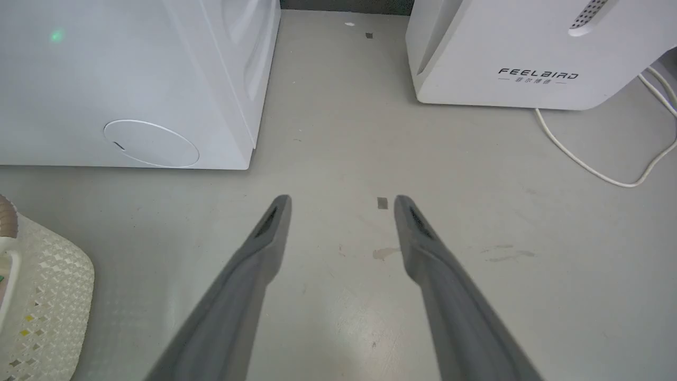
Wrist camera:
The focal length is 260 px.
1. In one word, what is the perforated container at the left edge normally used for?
Storage
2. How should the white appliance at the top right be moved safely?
Unplug it first and keep its white cord from snagging as you move it.
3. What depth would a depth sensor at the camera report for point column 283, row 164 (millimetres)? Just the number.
450
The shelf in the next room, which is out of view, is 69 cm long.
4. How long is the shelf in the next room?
The shelf in the next room is 69 cm long.
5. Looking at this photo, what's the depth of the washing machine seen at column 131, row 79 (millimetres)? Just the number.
248
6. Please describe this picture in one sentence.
Two grey gripper fingers point over a light grey floor, with white appliances at the top and part of a cream basket at the left edge.
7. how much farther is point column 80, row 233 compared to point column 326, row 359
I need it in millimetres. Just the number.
59
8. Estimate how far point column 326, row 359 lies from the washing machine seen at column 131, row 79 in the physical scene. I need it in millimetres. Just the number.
374
